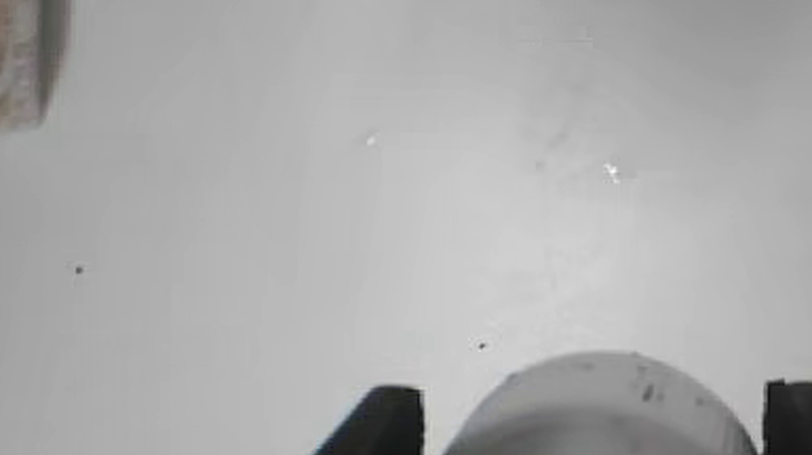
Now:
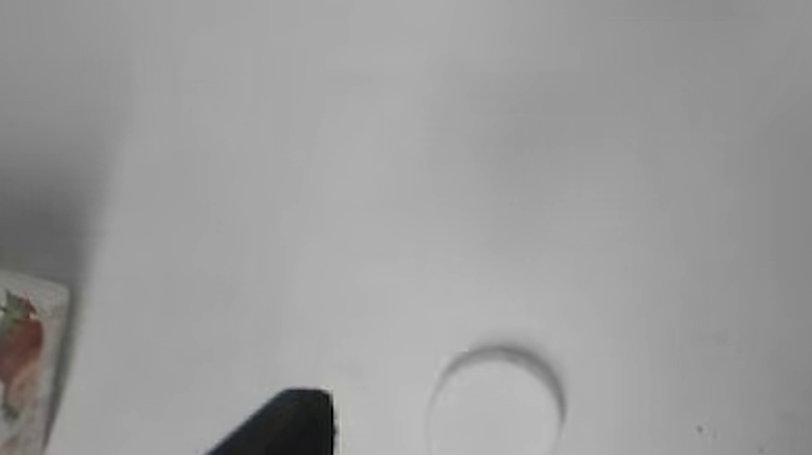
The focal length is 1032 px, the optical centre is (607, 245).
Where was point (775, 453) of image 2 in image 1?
out of view
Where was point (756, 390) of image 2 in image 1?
out of view
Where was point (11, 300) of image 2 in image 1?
out of view
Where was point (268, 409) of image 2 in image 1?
on the gripper
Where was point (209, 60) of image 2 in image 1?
out of view
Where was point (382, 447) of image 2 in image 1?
[494, 108]
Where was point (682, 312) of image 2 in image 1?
out of view
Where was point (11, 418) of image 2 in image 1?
out of view
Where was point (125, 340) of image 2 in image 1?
out of view
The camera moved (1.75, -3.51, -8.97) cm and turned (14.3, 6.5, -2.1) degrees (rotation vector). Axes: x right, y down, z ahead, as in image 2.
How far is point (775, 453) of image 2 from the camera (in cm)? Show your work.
In image 1: out of view, so can't triangulate
Estimated depth ≈ 30.4 cm
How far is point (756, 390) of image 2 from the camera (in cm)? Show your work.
In image 1: out of view, so can't triangulate
Estimated depth ≈ 30.2 cm
